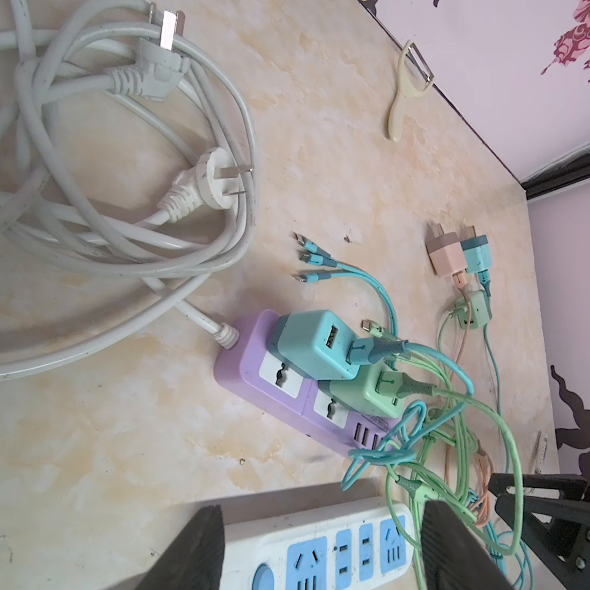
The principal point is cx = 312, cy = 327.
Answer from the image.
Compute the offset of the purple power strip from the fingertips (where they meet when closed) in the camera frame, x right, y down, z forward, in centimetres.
-1.2, 0.8, 15.2
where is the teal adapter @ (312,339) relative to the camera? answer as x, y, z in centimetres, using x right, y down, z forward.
-0.4, 1.2, 20.3
